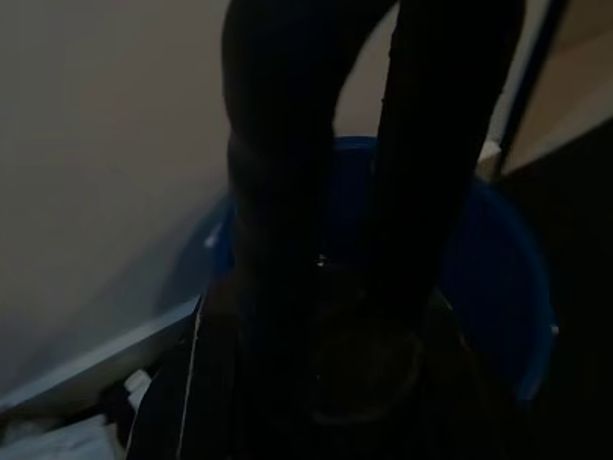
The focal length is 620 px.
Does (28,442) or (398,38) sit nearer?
(398,38)

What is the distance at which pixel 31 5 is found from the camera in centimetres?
34.6

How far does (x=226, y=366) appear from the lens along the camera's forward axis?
0.072 metres

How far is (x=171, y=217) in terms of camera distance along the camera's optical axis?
574 millimetres

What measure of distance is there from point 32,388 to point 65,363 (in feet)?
0.140

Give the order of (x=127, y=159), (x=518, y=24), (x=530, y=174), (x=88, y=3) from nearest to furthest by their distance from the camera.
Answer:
(x=518, y=24), (x=88, y=3), (x=127, y=159), (x=530, y=174)

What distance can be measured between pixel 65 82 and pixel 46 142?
54 millimetres

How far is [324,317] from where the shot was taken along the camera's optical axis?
0.074 meters

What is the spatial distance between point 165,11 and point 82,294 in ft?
1.037

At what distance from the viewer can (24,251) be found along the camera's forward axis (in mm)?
504

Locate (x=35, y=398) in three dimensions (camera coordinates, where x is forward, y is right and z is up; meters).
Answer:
(0.676, -0.301, -0.187)

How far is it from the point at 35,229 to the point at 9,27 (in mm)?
191

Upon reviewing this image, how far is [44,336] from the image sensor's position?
0.621m

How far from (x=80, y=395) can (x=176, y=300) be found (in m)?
0.161

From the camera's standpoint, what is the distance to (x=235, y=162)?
0.205 ft

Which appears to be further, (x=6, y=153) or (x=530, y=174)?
(x=530, y=174)

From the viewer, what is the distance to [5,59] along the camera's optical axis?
14.33 inches

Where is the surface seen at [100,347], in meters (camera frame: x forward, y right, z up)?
(0.693, -0.234, -0.132)

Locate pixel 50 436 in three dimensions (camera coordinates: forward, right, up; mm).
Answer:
(660, -275, -221)

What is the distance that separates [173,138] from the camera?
1.613 ft

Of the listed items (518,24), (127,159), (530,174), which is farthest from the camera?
(530,174)

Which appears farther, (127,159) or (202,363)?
(127,159)

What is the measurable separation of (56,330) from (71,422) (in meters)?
0.141
